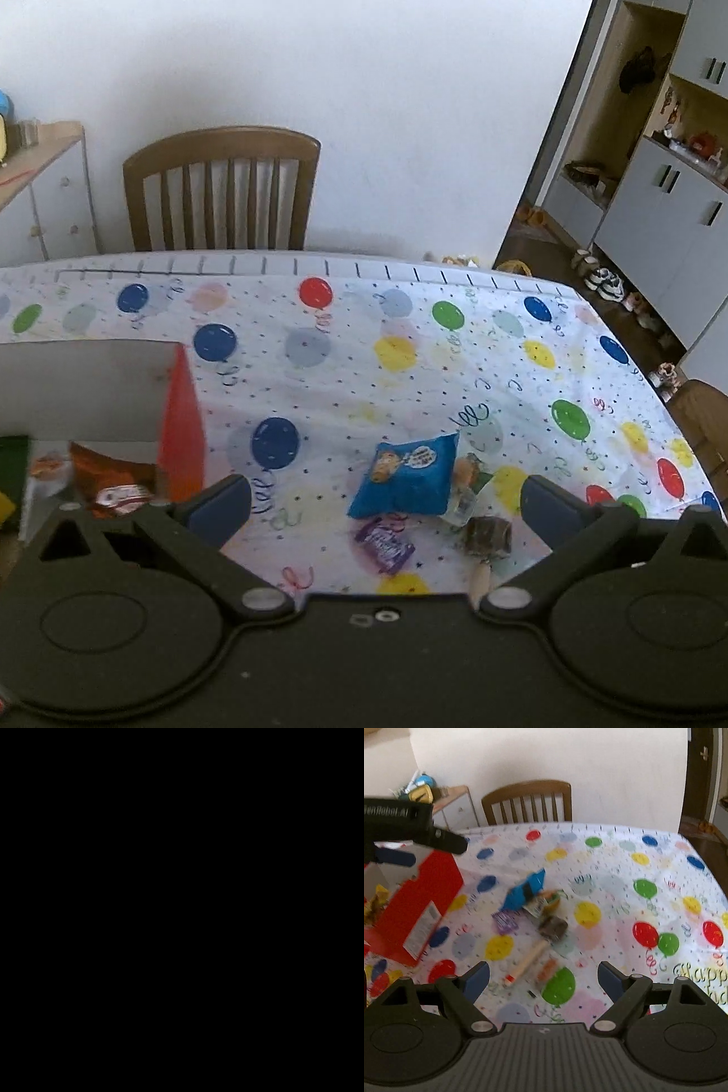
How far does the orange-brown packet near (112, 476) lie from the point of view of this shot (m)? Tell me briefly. 0.215m, roughly.
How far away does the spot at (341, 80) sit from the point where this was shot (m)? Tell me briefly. Estimated at 0.852m.
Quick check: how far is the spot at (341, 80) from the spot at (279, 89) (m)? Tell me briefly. Around 0.151m, point to point.
